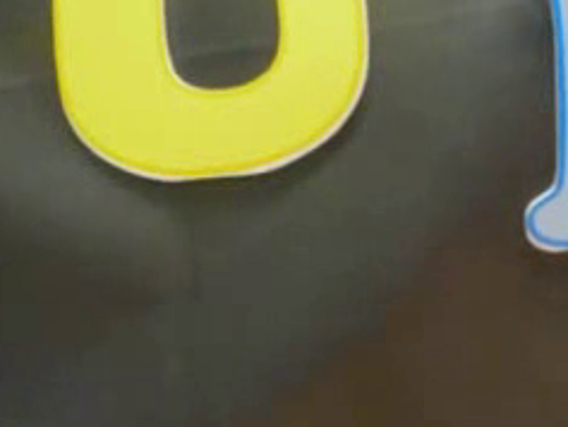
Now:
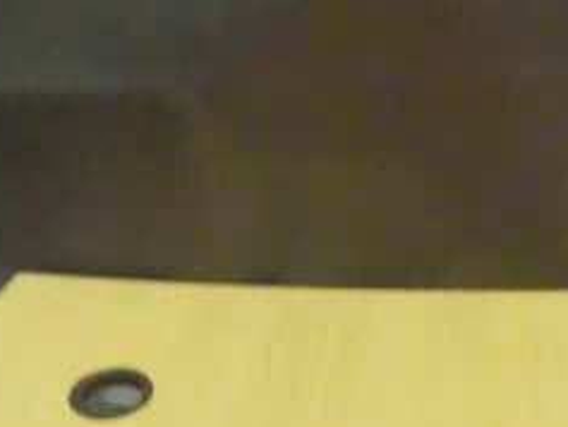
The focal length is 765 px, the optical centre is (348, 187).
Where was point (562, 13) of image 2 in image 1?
[488, 384]
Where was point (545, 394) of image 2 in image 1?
out of view
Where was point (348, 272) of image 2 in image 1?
out of view
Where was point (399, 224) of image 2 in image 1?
out of view
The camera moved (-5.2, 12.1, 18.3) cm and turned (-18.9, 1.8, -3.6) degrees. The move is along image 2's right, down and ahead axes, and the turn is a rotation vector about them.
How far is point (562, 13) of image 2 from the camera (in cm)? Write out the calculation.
In image 1: (488, 384)
Lens distortion: too large to triangulate
Depth by eye ≈ 50.8 cm
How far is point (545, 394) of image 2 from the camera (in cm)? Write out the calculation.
In image 1: out of view, so can't triangulate
Depth by eye ≈ 46.3 cm
